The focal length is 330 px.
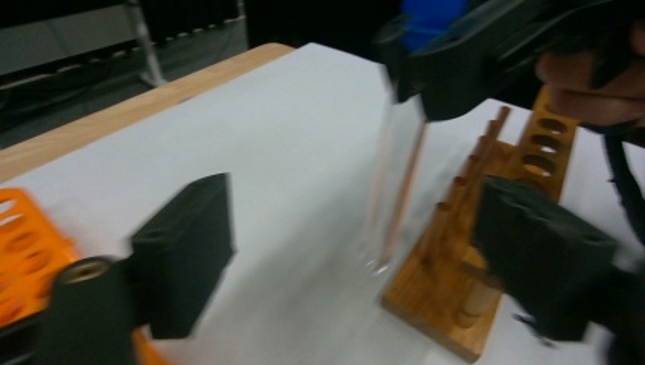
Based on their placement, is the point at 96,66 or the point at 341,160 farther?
the point at 96,66

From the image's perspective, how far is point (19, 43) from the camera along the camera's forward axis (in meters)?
1.271

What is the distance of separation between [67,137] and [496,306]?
0.485 m

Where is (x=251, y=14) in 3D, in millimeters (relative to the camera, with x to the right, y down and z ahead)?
(-307, -730, 1420)

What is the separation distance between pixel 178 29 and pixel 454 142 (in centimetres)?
231.5

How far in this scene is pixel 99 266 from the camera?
0.211 feet

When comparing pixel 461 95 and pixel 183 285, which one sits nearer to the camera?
pixel 183 285

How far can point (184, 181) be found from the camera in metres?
0.322

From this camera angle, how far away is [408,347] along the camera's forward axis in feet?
0.706

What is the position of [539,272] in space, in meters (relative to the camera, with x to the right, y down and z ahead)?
(0.047, 0.019, 0.071)

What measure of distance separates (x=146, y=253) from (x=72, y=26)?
1.789 meters

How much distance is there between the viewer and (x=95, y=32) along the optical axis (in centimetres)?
145.2

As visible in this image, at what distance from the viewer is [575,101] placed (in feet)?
0.500

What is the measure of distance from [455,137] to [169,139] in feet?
1.089

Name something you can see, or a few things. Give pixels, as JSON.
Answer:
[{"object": "tube", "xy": [396, 183]}]

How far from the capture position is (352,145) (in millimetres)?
374

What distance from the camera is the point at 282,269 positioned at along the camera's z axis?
0.835 feet

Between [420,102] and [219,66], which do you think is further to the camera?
[219,66]
